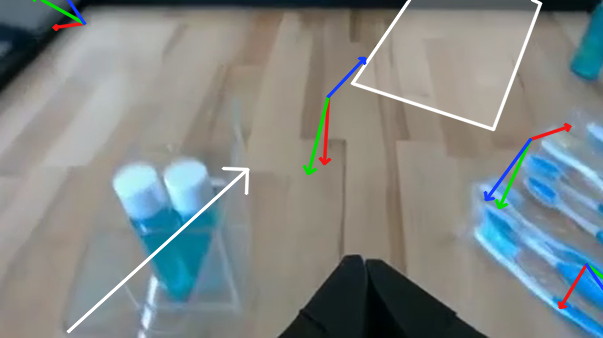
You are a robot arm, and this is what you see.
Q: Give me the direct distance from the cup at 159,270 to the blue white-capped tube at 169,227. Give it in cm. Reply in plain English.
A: I'd say 4.0 centimetres.
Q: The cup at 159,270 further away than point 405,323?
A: yep
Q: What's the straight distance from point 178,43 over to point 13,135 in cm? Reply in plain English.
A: 21.2 centimetres or so.
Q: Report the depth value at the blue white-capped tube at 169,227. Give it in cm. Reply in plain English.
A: Somewhere near 24.4 centimetres.
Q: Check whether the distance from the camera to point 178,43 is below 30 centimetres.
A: nope
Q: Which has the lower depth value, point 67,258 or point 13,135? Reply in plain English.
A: Point 67,258.
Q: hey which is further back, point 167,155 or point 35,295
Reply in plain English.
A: My answer is point 167,155.
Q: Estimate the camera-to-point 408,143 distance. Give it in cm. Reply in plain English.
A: It's about 39.9 centimetres away.
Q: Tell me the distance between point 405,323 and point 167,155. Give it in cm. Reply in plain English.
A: 36.2 centimetres or so.
